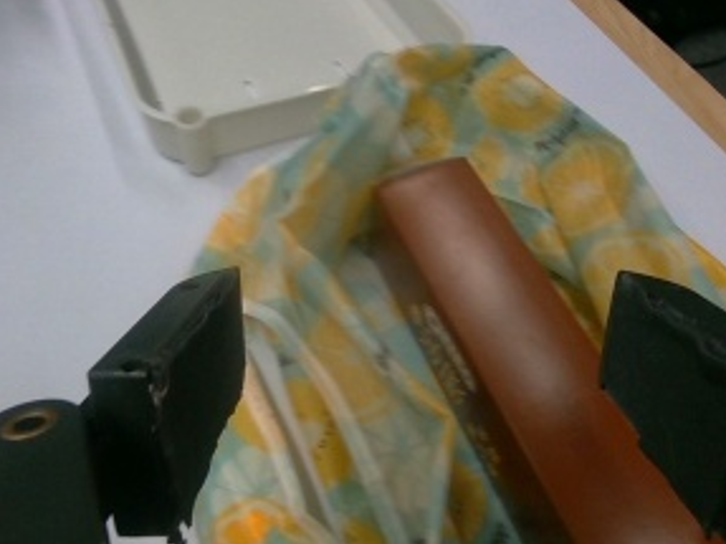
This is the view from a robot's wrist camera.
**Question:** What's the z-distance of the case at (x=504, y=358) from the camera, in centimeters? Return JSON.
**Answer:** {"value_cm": 20.9}

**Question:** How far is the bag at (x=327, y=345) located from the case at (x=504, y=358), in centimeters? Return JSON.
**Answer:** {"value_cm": 7.4}

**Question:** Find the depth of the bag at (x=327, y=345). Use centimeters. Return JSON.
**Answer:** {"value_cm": 23.4}

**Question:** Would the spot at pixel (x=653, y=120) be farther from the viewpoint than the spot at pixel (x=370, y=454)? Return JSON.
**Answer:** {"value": true}

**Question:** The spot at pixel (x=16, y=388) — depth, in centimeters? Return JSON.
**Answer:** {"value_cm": 23.7}

